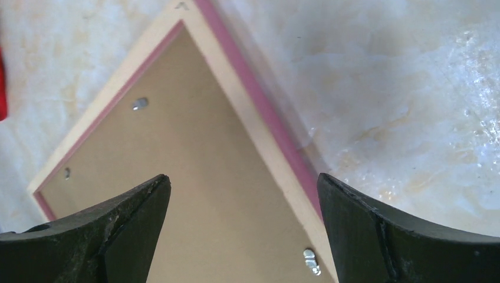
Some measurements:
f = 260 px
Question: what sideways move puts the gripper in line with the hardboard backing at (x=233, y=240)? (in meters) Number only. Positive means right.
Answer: -0.011

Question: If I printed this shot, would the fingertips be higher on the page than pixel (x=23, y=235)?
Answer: yes

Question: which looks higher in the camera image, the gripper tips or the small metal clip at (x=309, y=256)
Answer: the gripper tips

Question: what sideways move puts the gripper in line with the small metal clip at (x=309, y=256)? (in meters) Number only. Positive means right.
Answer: +0.052

